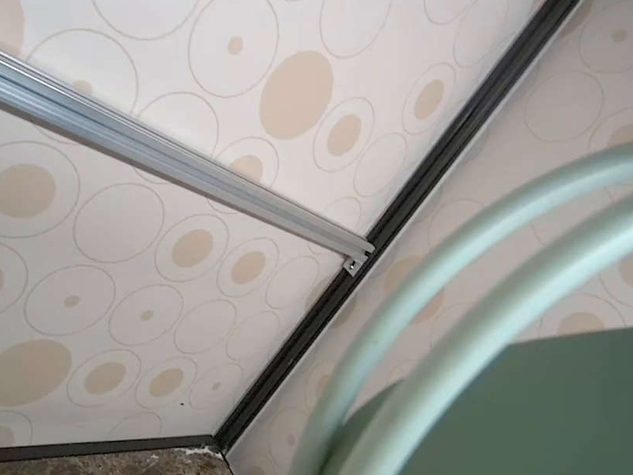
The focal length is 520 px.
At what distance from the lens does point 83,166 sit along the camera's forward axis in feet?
1.70

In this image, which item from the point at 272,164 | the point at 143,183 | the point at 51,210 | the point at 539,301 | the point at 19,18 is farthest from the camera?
the point at 272,164

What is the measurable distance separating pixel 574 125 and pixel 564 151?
0.123 ft

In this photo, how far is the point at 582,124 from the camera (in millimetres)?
783

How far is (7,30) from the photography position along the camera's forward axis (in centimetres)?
41.3

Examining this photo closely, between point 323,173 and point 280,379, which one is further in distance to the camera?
point 280,379

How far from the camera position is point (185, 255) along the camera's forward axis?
674mm

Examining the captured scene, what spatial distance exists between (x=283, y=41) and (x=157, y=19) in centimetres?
14.4

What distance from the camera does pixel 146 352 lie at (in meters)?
0.73

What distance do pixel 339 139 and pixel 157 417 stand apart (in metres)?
0.51

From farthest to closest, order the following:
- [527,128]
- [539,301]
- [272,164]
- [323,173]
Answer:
[527,128] → [323,173] → [272,164] → [539,301]

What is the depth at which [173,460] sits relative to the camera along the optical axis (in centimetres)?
80.8

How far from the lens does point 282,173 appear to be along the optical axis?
69.0 centimetres

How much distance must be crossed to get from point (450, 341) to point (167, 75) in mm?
503

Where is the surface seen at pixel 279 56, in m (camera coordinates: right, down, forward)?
(-0.043, -0.182, 0.583)

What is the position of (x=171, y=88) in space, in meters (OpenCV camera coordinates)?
(-0.147, -0.138, 0.528)

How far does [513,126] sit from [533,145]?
0.04 metres

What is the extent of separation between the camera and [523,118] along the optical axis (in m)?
0.83

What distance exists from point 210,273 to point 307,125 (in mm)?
228

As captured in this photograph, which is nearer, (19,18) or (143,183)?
(19,18)

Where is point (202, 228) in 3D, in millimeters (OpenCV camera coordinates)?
(-148, -9, 662)

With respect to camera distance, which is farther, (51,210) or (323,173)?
(323,173)

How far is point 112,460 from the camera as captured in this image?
0.73 m
